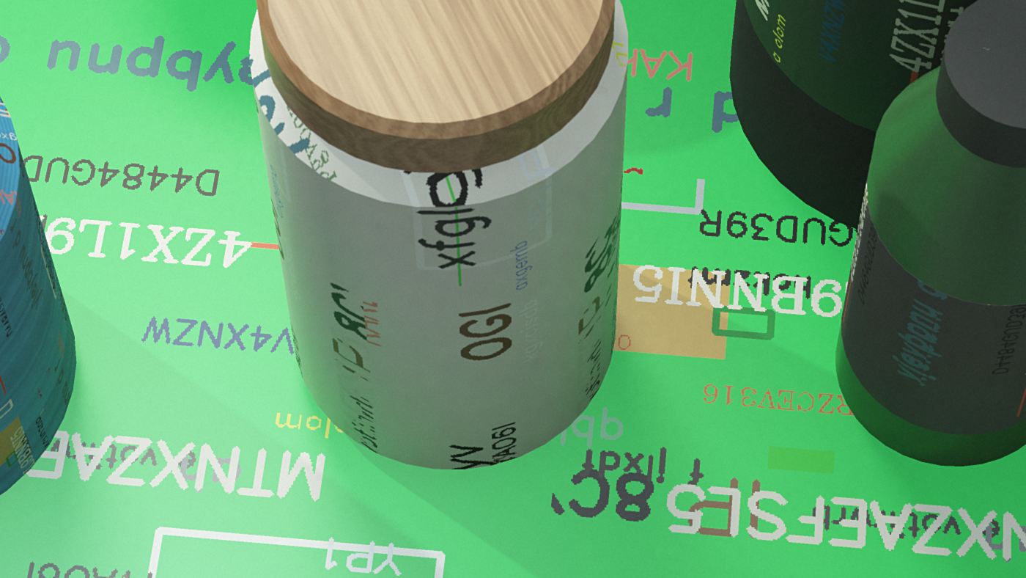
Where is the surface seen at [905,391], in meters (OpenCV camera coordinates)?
(0.080, 0.021, 0.587)

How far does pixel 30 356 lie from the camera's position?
577mm

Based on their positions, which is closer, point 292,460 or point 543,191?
point 543,191

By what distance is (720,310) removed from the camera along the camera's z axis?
62.7 cm

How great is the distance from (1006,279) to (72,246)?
212mm

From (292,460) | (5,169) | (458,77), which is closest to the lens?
(458,77)

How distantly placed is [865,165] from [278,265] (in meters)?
0.129

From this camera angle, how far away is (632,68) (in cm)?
65.8

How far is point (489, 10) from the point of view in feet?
1.660

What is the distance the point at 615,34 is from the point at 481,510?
12.4 cm

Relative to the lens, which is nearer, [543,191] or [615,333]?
[543,191]

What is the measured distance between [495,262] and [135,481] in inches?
4.63

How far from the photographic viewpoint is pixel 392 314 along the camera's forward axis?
0.546 metres

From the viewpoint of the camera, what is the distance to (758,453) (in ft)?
2.000

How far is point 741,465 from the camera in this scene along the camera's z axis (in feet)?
1.995

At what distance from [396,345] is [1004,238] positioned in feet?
0.385

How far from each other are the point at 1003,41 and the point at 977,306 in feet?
0.182

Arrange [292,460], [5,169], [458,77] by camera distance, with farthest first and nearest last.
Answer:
[292,460]
[5,169]
[458,77]

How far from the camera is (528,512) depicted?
0.603 m

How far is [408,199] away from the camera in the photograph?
1.672ft

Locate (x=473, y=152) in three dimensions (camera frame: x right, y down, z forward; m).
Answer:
(-0.007, -0.024, 0.501)

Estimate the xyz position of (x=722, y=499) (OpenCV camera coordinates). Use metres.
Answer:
(0.044, 0.044, 0.604)
